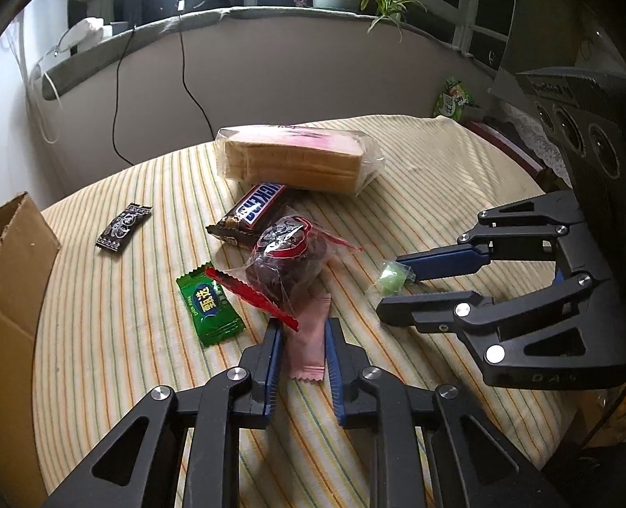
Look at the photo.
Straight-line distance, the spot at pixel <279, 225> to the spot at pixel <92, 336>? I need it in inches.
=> I get 5.3 in.
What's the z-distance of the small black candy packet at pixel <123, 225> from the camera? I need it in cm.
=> Roughly 14.9 cm.
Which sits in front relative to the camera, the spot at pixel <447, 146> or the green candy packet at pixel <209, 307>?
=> Closer: the green candy packet at pixel <209, 307>
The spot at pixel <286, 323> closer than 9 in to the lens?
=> Yes.
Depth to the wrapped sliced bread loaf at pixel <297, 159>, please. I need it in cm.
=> It's about 16.1 cm away.
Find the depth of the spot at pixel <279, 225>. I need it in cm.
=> About 12.7 cm.
